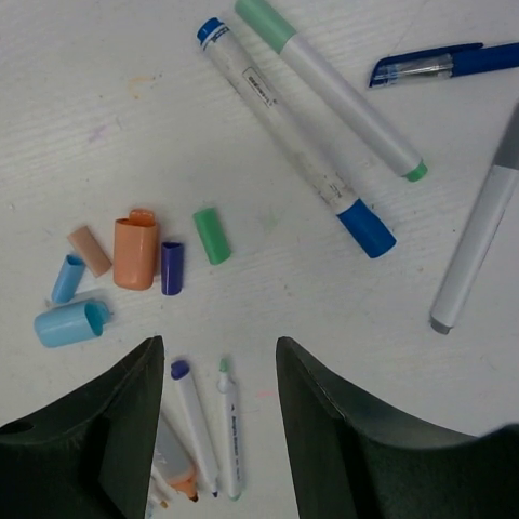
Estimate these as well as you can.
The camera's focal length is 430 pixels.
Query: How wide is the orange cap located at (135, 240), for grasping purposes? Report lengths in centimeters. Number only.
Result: 2.3
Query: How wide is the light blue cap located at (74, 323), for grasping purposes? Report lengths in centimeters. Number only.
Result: 2.4
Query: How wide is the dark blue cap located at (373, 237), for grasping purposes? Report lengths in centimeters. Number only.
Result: 1.5
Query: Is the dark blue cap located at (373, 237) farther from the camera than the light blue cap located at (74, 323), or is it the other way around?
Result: light blue cap
